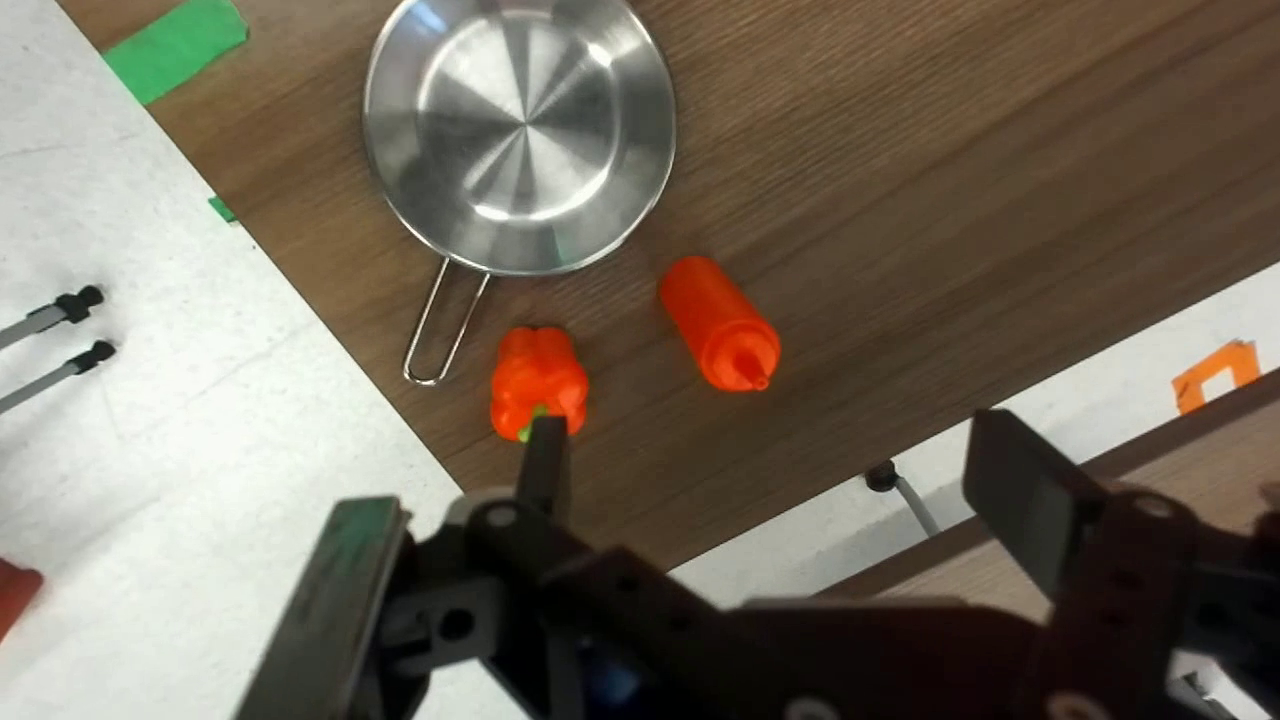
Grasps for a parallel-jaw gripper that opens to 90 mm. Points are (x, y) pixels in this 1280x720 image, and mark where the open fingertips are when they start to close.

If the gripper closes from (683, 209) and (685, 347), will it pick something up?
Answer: No

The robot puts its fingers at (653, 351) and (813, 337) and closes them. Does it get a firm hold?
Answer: Yes

